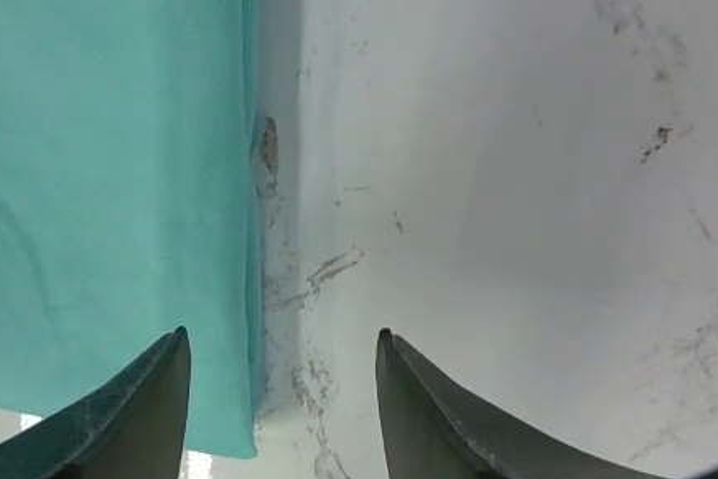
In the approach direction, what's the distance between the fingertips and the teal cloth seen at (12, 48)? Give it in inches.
Looks like 3.0 in.
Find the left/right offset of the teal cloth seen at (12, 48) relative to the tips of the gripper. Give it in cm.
Looks like 7.2 cm to the left.
